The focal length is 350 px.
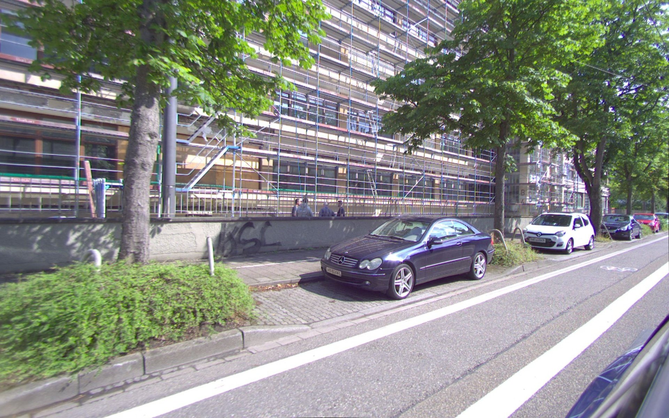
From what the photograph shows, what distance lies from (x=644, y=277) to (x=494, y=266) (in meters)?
3.07

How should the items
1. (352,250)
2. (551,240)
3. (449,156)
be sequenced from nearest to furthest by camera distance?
(352,250) → (551,240) → (449,156)

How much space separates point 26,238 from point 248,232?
178 inches

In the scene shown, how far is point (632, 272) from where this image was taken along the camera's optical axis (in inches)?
330

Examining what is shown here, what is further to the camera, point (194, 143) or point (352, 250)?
point (194, 143)

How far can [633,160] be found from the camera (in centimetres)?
2172

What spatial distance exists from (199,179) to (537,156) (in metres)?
35.9

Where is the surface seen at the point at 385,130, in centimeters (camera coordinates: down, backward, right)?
(-208, -996, 159)

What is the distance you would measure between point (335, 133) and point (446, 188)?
1368 cm

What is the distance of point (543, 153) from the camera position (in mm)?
37696

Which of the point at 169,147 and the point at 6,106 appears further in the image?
the point at 169,147

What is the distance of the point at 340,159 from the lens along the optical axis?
929 inches

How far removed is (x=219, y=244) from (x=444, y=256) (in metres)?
5.43

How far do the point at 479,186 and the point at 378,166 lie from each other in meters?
16.4

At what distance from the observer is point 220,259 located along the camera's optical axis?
8520 millimetres

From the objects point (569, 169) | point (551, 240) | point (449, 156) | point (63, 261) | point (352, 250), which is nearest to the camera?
point (63, 261)

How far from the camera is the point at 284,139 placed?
2058cm

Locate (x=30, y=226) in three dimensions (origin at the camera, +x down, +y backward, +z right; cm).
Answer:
(38, -645, -559)

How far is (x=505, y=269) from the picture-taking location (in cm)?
871

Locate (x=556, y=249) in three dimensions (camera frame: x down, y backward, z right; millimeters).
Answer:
(1569, -12787, 8387)

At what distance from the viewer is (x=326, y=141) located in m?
22.6

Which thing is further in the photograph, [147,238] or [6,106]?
[6,106]

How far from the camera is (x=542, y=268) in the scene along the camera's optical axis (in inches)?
364
